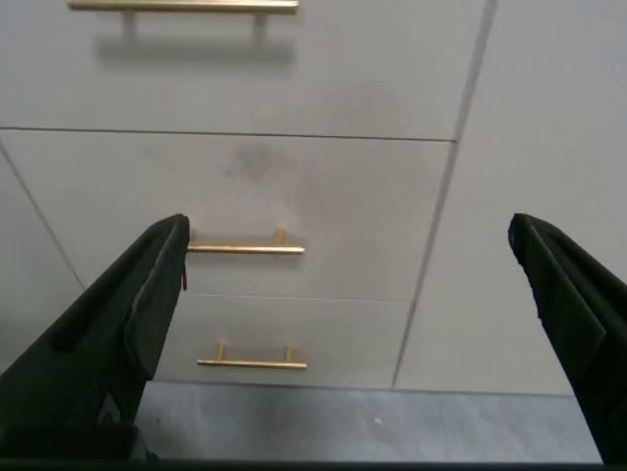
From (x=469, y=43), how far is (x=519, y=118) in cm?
8.0

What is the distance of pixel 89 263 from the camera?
48.5cm

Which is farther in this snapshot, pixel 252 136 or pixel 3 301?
pixel 3 301

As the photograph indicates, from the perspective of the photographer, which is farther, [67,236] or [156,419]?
[156,419]

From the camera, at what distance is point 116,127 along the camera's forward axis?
1.161 feet

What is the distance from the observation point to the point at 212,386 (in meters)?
0.784

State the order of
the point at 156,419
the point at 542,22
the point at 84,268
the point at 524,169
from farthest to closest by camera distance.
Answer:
the point at 156,419 → the point at 84,268 → the point at 524,169 → the point at 542,22

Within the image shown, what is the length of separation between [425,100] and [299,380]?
0.502 metres

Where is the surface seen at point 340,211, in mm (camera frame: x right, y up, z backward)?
(26, 23, -416)

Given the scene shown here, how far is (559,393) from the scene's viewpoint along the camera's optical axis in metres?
0.720

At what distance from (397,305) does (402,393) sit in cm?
29.8

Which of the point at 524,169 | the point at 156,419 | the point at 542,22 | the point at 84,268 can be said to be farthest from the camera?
the point at 156,419

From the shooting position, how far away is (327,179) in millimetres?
388

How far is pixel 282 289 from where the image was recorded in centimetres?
51.1

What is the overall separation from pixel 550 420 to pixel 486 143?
579mm

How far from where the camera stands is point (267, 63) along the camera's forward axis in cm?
31.2

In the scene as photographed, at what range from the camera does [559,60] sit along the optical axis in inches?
11.92

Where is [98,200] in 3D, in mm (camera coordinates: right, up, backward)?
(-207, 33, -413)

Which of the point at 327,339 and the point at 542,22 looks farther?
the point at 327,339

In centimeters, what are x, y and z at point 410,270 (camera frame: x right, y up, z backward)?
(10.9, -3.9, -47.8)

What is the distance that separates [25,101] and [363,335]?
45.2cm

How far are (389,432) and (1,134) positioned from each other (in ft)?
2.180

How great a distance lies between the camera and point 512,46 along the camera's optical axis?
0.974 ft
